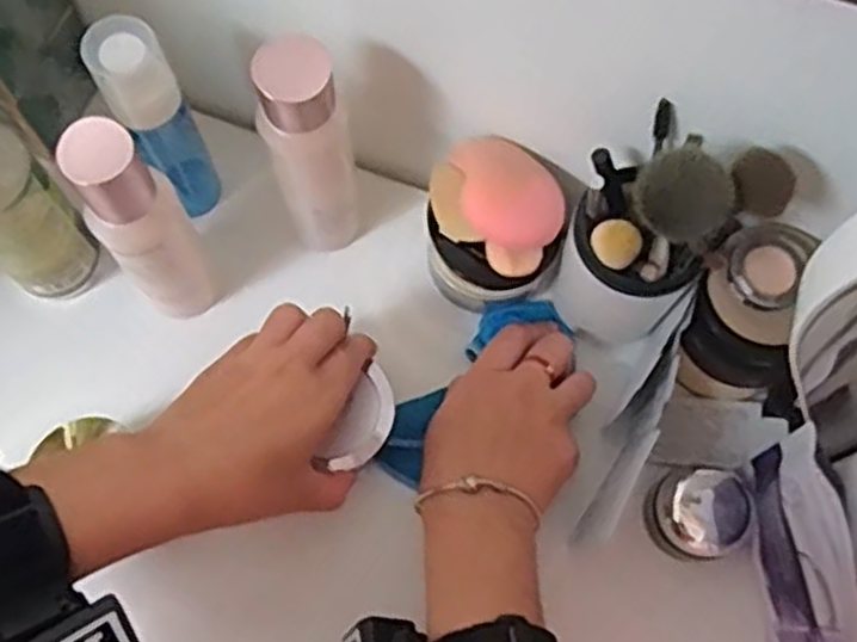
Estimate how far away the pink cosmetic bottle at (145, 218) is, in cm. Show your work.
Edges: (67, 126), (214, 305)
Actual size ≈ 12.1 cm
Apparent size = √((214 − 67)² + (305 − 126)²) = 232 px
Focal length ≈ 900 px
Depth = focal length × actual size / apparent size = 900 × 12.1 / 232 = 46.9 cm
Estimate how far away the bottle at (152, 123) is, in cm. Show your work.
Edges: (104, 16), (202, 215)
Actual size ≈ 12.5 cm
Apparent size = √((202 − 104)² + (215 − 16)²) = 222 px
Depth = focal length × actual size / apparent size = 900 × 12.5 / 222 = 50.7 cm
